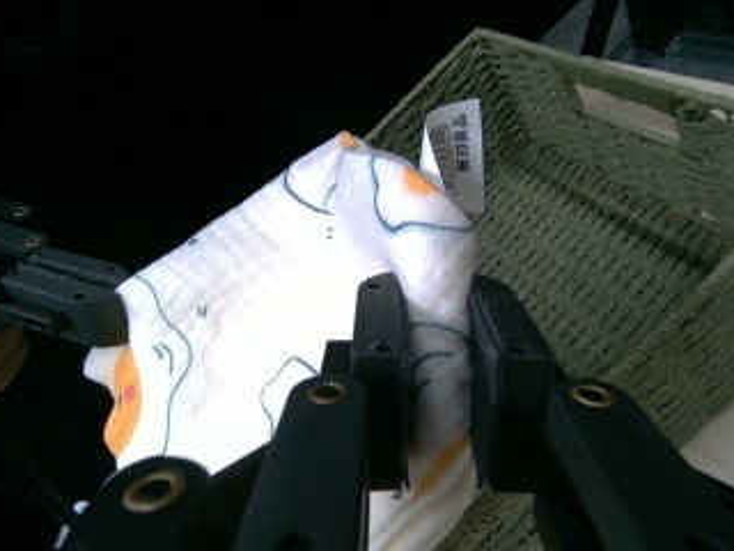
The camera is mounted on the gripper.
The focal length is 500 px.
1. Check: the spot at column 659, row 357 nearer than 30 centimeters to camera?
Yes
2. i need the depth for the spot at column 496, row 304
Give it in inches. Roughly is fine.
4 inches.
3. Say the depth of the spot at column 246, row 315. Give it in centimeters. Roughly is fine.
16 centimeters.
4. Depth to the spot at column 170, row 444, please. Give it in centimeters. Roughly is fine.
14 centimeters from the camera.
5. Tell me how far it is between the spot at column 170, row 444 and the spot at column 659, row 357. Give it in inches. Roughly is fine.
Around 7 inches, point to point.
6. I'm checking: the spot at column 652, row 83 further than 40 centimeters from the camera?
No
